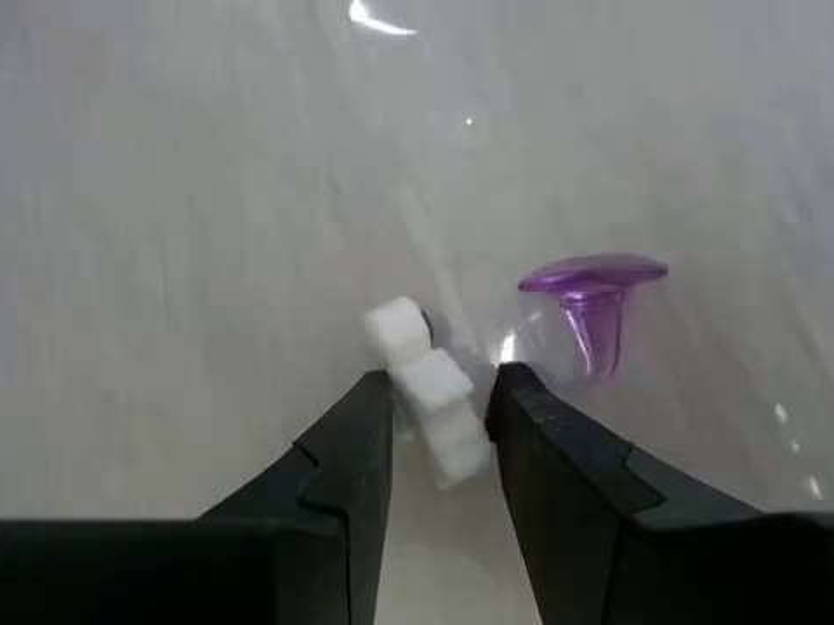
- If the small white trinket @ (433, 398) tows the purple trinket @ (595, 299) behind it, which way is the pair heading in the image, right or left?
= left
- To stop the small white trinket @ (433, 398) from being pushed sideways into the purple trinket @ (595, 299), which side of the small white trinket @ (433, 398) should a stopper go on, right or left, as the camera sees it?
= right
